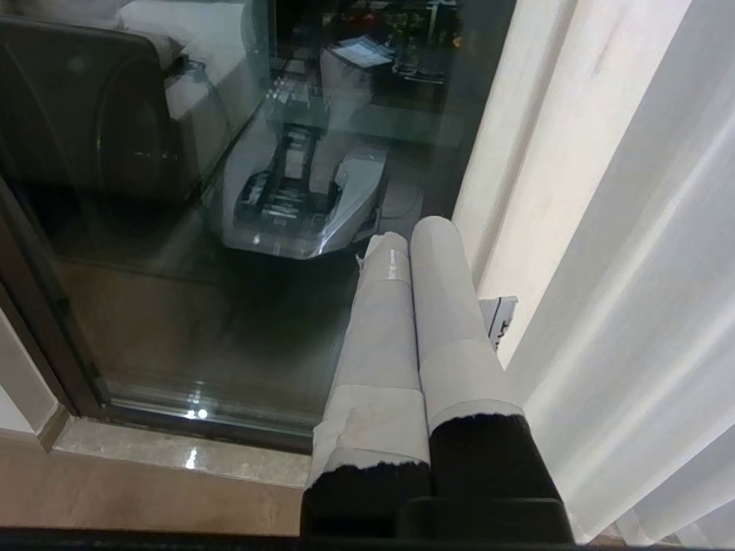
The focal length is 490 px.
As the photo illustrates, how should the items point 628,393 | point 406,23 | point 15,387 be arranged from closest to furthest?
point 406,23
point 628,393
point 15,387

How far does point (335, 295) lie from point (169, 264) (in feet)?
0.972

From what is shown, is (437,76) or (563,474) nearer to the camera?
(437,76)

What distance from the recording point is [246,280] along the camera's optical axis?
0.873 metres

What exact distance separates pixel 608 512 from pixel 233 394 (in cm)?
87.4

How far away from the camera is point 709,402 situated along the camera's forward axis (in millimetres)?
753

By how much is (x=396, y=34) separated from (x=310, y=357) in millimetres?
655

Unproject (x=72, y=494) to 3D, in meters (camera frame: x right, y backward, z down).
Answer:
(-0.699, -1.146, 0.519)

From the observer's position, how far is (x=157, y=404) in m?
1.241

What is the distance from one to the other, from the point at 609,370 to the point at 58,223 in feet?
3.069

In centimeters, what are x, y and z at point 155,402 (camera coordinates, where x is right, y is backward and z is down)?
(-54.0, -123.7, 32.2)

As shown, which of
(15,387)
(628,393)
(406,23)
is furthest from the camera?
(15,387)

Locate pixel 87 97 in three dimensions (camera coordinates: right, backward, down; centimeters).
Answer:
(-37.6, -65.6, -23.8)

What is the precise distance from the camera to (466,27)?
53.3 centimetres

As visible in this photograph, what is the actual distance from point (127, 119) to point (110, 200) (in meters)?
0.165

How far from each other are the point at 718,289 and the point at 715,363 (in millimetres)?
147

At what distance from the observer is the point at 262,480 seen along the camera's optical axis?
3.910 feet

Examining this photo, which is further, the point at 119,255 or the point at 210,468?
the point at 210,468

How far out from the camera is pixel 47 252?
88.2 centimetres

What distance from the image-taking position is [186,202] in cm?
76.6

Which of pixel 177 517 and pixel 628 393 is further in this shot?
pixel 177 517

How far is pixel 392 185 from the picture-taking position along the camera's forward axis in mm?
688

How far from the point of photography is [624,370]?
29.67 inches
